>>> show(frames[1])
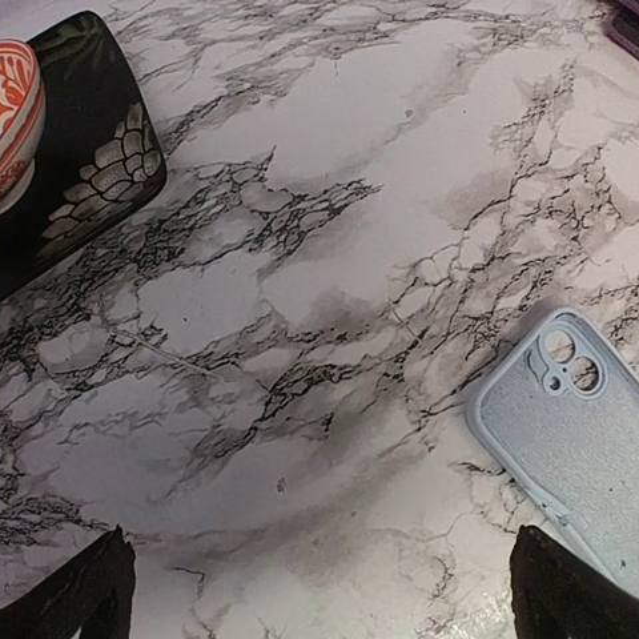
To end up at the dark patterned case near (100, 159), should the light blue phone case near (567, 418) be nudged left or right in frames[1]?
left

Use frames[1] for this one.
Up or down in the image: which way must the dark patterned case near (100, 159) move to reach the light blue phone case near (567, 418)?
down

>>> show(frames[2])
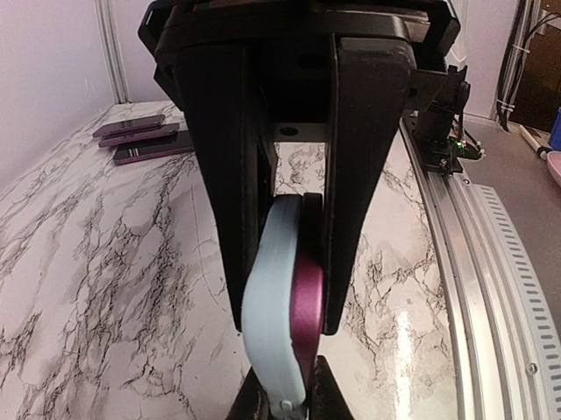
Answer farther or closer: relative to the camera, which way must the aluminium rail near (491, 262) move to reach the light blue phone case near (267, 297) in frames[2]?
closer

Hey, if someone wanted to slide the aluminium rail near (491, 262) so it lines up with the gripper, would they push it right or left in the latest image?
left

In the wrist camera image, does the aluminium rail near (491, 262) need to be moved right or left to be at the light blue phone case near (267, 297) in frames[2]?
left

